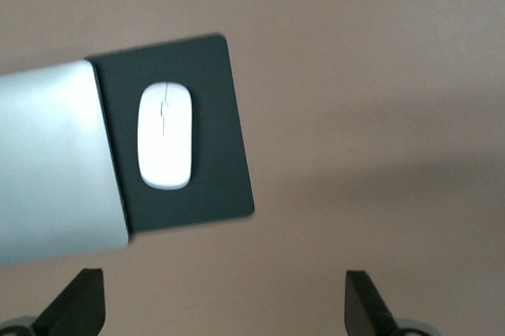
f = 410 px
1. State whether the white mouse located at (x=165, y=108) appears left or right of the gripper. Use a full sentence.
The lateral correction needed for the white mouse located at (x=165, y=108) is to the left.
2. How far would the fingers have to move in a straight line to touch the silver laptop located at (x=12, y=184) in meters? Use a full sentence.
The separation between the fingertips and the silver laptop located at (x=12, y=184) measures 0.391 meters.
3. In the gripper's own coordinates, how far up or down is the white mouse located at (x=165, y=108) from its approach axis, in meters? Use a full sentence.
The up/down offset of the white mouse located at (x=165, y=108) from the tool axis, in the gripper's frame, is 0.068 meters up.
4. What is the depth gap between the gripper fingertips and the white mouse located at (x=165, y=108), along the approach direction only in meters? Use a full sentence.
The forward offset of the white mouse located at (x=165, y=108) from the gripper's fingertips along the gripper's axis is 0.280 meters.
